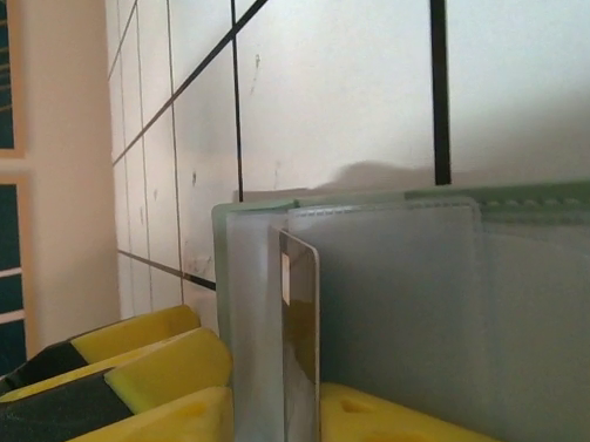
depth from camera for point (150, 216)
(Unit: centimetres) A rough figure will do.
34

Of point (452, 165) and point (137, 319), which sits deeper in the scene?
point (137, 319)

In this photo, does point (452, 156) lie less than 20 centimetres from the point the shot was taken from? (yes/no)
yes

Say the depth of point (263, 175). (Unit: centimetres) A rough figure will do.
16

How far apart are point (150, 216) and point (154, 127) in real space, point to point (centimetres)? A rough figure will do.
7

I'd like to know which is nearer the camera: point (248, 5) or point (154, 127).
point (248, 5)

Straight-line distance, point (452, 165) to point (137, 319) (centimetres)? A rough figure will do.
19

